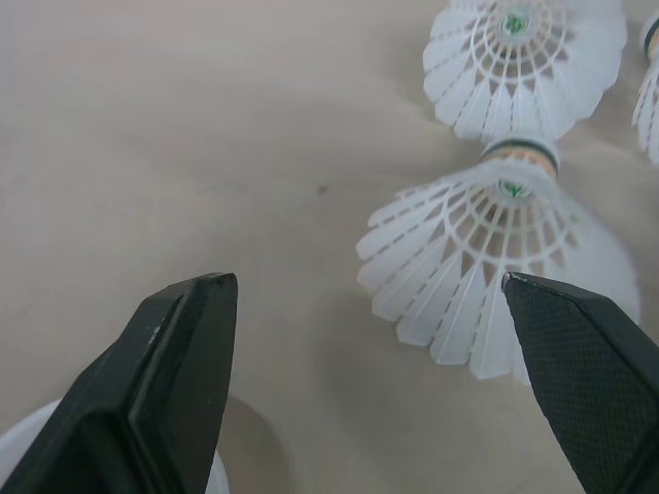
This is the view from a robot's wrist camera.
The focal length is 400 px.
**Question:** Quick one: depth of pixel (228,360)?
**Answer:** 3.5 in

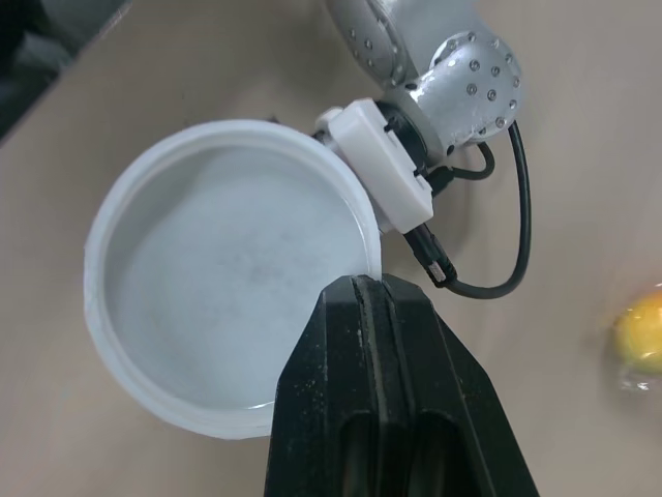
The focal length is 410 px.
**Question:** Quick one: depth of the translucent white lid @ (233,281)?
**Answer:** 4.3 in

